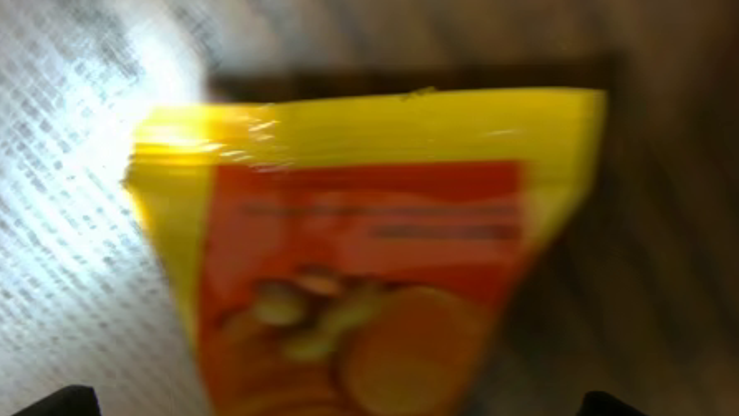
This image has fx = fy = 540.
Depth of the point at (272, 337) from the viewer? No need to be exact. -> 74 mm
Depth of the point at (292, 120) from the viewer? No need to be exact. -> 77 mm
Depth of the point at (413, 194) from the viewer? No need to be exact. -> 76 mm
